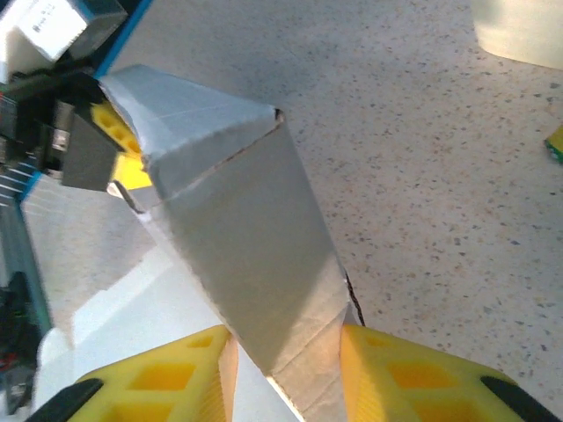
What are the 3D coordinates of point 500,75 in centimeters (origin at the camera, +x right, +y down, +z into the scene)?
(13.8, -8.8, 21.6)

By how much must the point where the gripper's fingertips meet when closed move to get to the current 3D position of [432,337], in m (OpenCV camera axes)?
(0.083, 0.034, 0.099)

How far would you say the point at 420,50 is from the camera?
0.254m

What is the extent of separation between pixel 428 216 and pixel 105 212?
39.0 cm

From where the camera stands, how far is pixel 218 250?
68 mm

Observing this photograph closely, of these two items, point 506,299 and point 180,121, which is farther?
point 506,299

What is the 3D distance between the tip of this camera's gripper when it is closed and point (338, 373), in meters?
0.021

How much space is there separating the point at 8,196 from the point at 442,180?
2.495 ft

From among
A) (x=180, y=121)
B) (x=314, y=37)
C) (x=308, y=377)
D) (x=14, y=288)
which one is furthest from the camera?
(x=14, y=288)

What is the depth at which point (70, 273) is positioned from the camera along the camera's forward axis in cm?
43.8

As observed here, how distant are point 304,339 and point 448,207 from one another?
0.517 feet

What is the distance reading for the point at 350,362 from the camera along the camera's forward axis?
7.9cm

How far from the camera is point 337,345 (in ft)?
0.315

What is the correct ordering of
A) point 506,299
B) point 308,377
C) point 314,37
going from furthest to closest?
point 314,37 > point 506,299 > point 308,377

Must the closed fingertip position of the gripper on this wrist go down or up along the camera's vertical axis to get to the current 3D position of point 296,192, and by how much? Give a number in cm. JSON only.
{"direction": "up", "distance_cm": 3.9}

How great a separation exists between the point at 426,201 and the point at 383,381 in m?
0.176

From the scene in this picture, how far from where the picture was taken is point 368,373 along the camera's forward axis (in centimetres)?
6.5

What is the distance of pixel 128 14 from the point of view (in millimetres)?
622

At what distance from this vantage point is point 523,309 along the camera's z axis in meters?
0.173

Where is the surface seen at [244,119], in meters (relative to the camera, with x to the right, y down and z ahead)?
(-0.007, -0.018, 0.064)

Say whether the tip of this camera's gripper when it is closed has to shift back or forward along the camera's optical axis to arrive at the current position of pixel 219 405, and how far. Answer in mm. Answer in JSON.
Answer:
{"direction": "back", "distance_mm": 20}

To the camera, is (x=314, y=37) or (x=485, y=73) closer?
(x=485, y=73)

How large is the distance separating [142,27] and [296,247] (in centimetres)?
62.6

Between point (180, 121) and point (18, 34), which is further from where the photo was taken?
point (18, 34)

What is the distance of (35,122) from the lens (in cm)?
20.7

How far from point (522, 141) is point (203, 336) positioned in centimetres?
20.8

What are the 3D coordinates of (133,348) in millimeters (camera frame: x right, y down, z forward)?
(-143, 128, 327)
